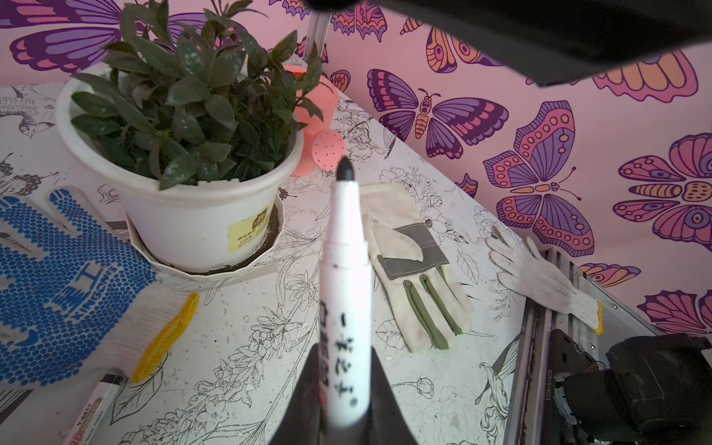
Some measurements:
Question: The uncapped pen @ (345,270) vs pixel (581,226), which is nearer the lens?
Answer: the uncapped pen @ (345,270)

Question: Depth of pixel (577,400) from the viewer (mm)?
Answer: 294 millimetres

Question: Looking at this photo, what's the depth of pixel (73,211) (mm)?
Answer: 256 millimetres

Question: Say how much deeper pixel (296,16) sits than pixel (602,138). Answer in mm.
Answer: 162 millimetres

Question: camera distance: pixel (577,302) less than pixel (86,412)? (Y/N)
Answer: N

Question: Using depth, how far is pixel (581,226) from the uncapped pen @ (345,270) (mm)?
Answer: 644 millimetres

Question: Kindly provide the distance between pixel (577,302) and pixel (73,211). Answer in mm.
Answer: 734 millimetres

